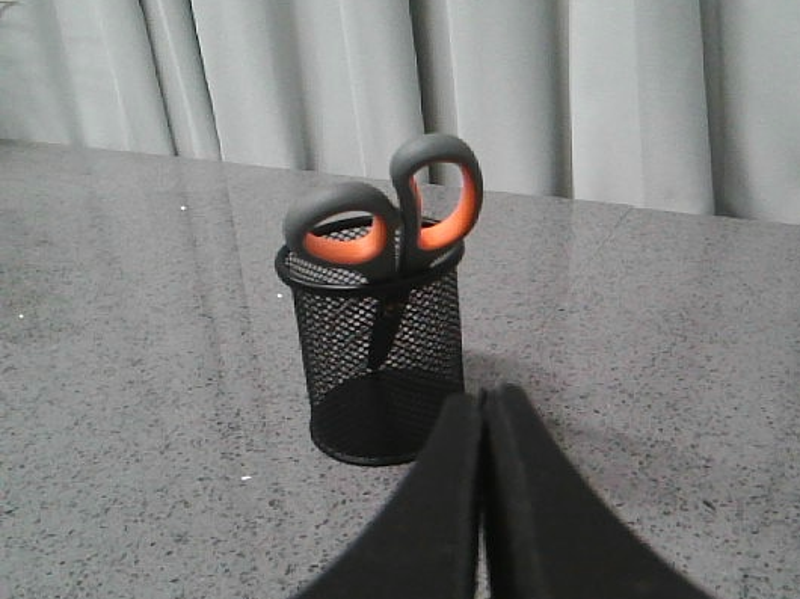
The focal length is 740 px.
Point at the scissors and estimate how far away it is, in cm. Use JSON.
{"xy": [370, 255], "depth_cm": 29.5}
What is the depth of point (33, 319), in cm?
50.1
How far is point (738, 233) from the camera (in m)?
0.600
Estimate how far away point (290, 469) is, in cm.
35.2
